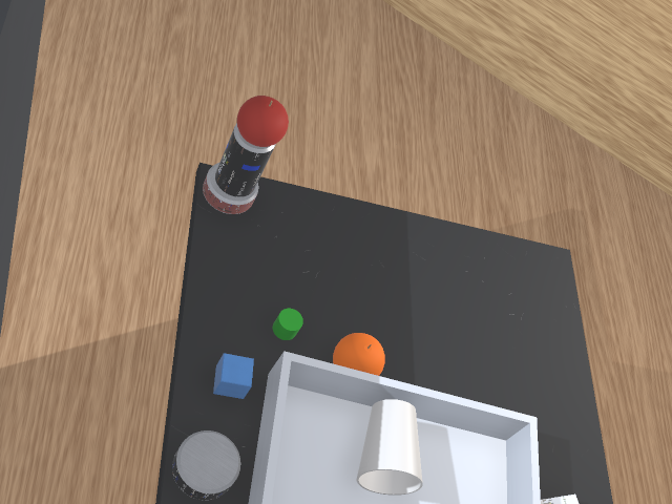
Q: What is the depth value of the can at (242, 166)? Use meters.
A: ~1.34 metres
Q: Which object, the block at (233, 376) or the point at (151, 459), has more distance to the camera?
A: The point at (151, 459)
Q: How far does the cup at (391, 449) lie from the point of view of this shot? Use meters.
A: ~1.21 metres
